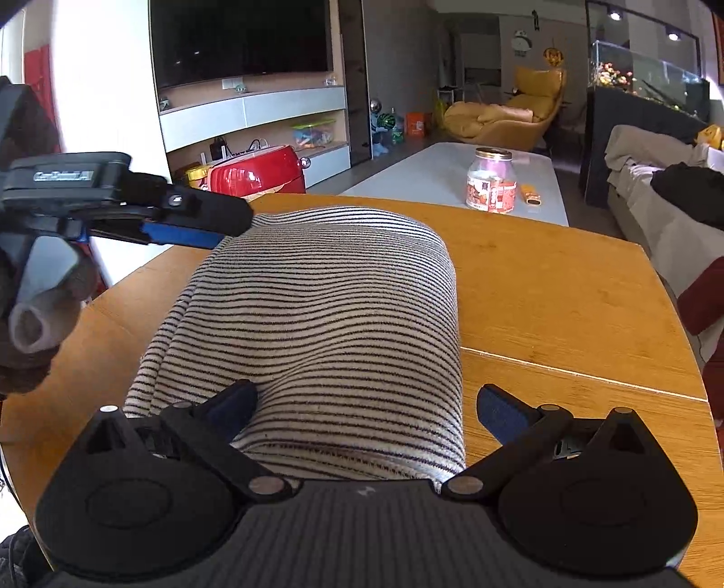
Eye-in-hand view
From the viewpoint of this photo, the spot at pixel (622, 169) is 1399mm away.
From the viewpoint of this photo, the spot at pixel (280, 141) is 2361mm away.
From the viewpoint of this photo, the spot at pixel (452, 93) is 5101mm away.
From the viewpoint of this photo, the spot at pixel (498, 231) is 370mm away.
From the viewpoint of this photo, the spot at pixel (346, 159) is 2722mm away.
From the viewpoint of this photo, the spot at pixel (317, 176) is 2444mm away.
